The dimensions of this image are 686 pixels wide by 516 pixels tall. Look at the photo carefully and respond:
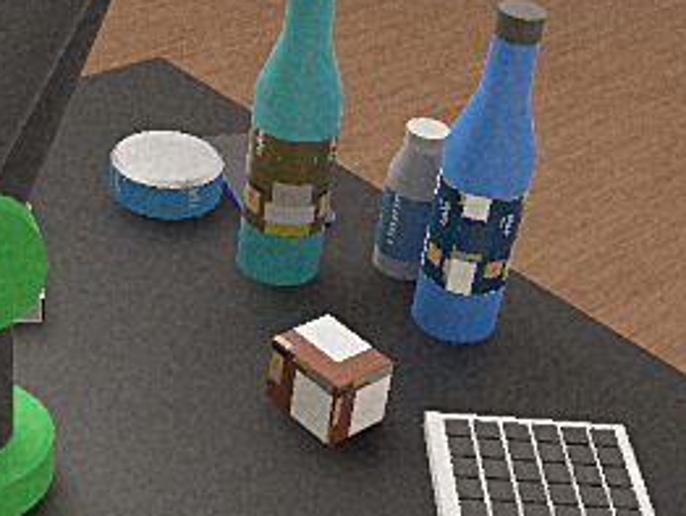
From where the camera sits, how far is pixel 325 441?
2.734 feet

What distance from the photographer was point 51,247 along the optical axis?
38.51 inches

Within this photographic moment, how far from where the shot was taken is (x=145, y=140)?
105.8 cm

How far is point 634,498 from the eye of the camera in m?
0.804

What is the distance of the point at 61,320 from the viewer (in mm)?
905

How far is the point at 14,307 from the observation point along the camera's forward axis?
0.671 m

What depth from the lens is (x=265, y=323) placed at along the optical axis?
3.067 ft
